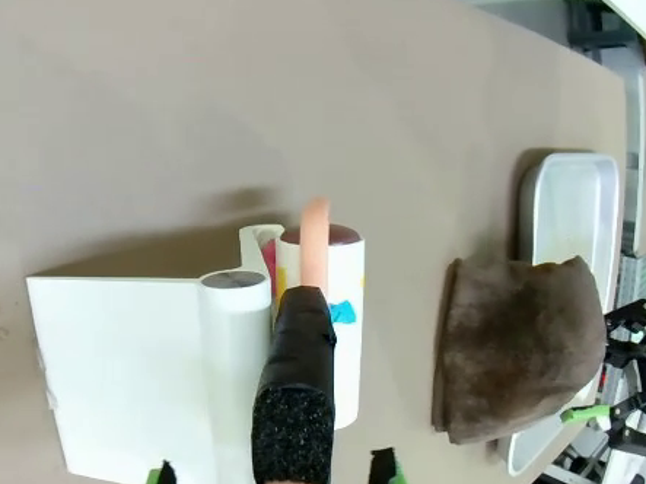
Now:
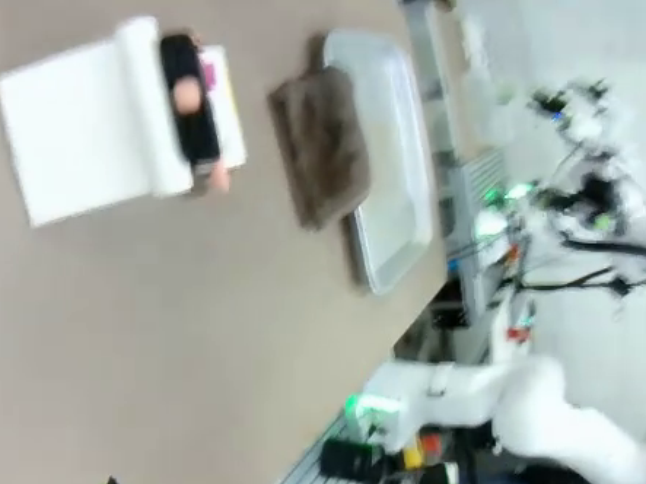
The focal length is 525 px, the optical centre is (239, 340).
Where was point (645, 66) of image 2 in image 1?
out of view
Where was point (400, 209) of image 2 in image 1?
hidden
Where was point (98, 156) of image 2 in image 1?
[161, 440]
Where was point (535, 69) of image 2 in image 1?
out of view
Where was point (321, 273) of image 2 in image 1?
[451, 455]
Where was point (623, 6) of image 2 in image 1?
out of view
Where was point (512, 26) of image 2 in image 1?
out of view
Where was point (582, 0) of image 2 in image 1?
out of view
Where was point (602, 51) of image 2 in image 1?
out of view
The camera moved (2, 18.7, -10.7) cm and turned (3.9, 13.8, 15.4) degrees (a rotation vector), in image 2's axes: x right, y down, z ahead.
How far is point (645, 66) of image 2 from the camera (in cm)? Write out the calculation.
In image 1: out of view, so can't triangulate
Estimated depth ≈ 239.7 cm
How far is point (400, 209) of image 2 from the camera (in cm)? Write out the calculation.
In image 1: hidden, so can't triangulate
Estimated depth ≈ 82.9 cm
